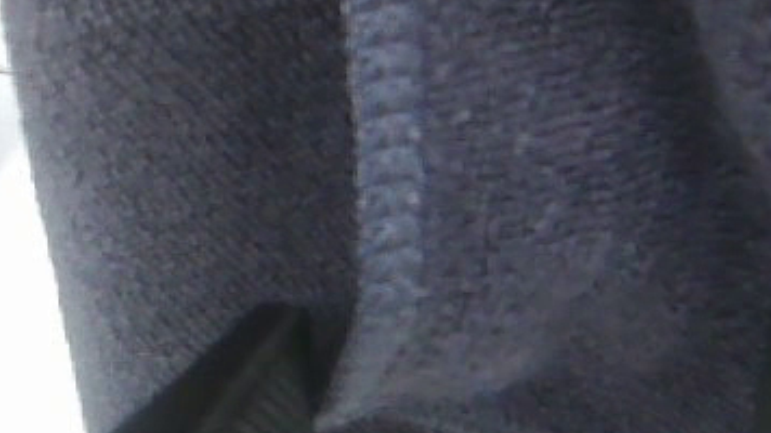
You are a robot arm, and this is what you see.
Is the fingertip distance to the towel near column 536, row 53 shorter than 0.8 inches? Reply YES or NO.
NO.
